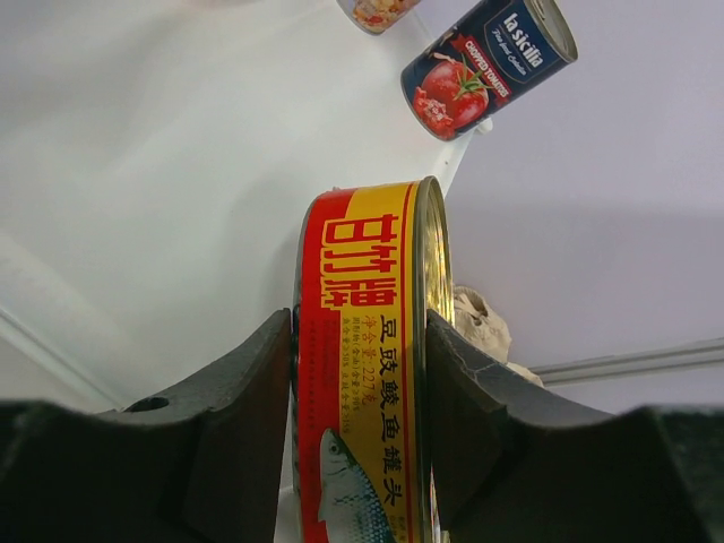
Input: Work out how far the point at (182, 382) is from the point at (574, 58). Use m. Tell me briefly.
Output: Roughly 0.334 m.
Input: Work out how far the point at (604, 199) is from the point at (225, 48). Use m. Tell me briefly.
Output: Roughly 0.558 m.
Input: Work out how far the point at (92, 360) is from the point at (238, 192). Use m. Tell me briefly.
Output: Roughly 0.093 m.
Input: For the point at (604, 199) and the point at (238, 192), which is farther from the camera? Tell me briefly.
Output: The more distant is the point at (604, 199).
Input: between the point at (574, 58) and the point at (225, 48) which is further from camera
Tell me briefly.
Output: The point at (574, 58) is further.
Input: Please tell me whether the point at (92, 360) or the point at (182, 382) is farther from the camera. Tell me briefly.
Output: My answer is the point at (92, 360).
